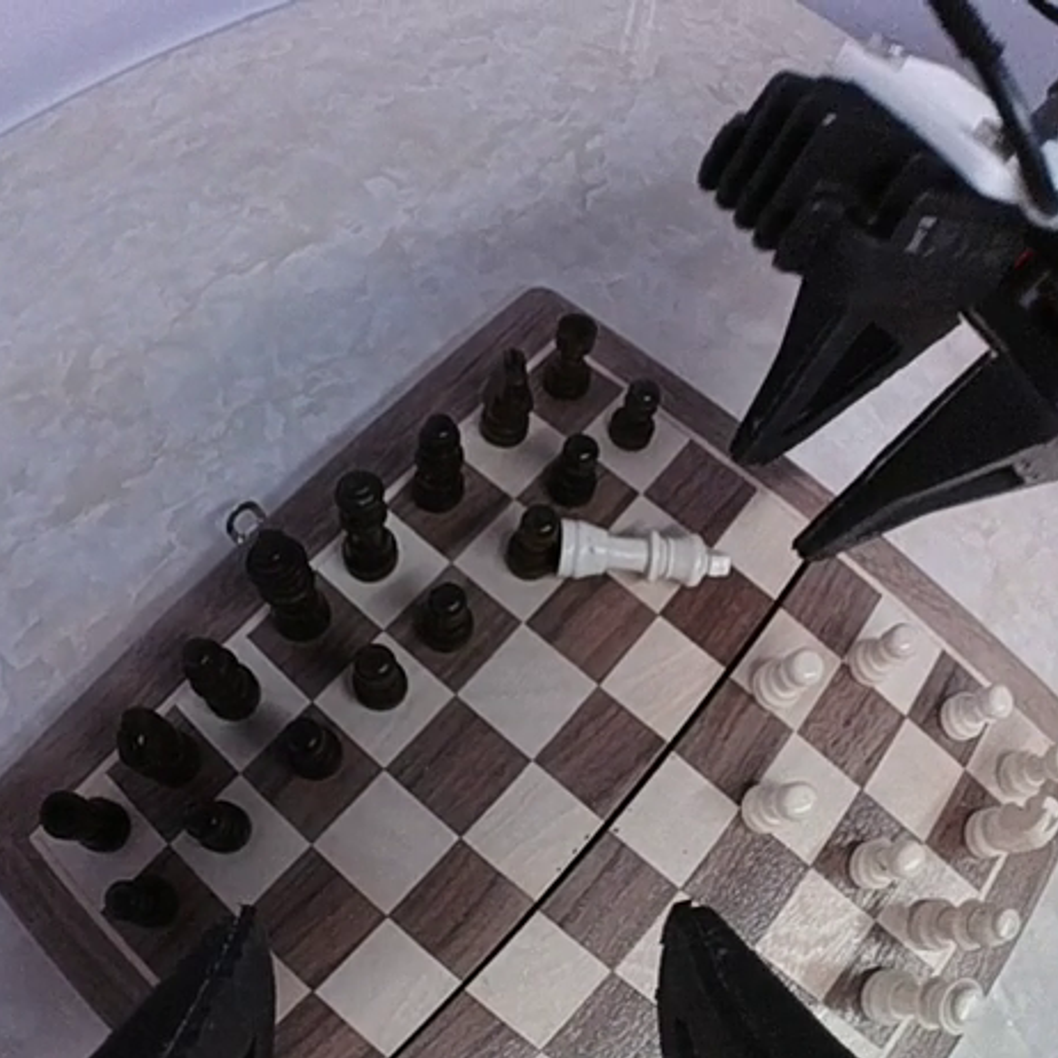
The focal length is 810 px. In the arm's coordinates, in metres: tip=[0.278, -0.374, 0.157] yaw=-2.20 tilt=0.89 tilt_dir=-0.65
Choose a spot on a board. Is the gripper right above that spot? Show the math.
Board: at (463, 894)
Spot straight below the gripper: (448, 926)
Error right in the picture ~ 0.004 m
Error up in the picture ~ 0.009 m
Picture right, in the arm's axes = (cos(yaw), sin(yaw)) = (cos(-2.20), sin(-2.20)) = (-0.589, -0.808)
Picture up, in the arm's axes = (-sin(yaw), cos(yaw)) = (0.808, -0.589)
Move = error right * picture right + error up * picture up = 0.004 * (-0.589, -0.808) + 0.009 * (0.808, -0.589) = (0.005, -0.009) m
Goal = tip + move = (0.278, -0.374) + (0.005, -0.009) = (0.283, -0.383) m
Distance to move = sqrt(0.005**2 + (-0.009)**2) = 0.010 m
Lined up (within 0.02 m)? 0.010 < 0.02, so yes
